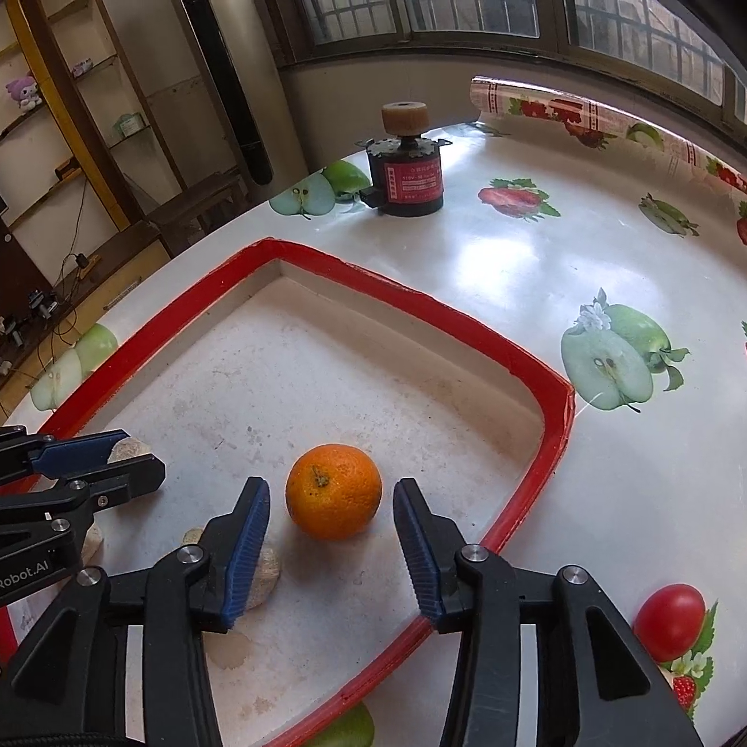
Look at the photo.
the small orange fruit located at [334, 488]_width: 0.033 m
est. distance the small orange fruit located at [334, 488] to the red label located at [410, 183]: 0.228 m
